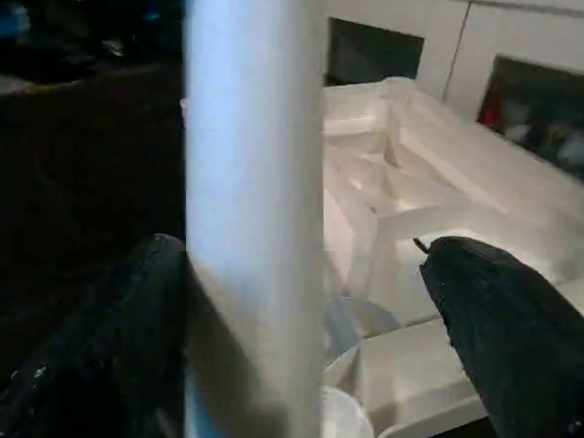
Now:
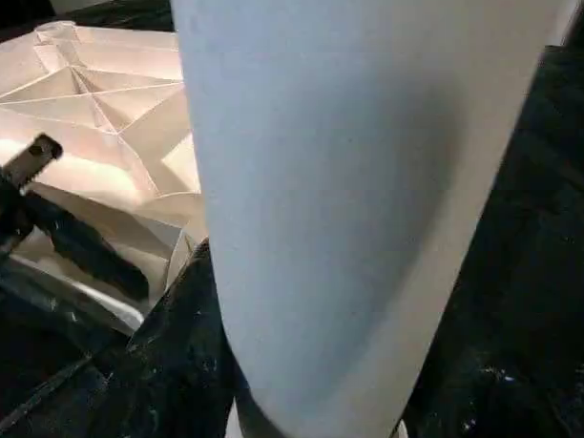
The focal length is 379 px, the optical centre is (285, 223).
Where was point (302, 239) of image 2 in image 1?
out of view
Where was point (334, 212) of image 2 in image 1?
out of view
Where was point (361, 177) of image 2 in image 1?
out of view
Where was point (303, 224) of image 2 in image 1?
out of view
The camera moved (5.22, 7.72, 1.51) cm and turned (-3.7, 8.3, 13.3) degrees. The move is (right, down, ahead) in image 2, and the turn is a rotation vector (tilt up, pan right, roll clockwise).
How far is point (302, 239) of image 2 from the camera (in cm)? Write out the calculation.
Match in image 1: out of view, so can't triangulate
Depth by eye ~ 5.1 cm
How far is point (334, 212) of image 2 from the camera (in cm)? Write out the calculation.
Match in image 1: out of view, so can't triangulate
Depth by eye ~ 4.8 cm
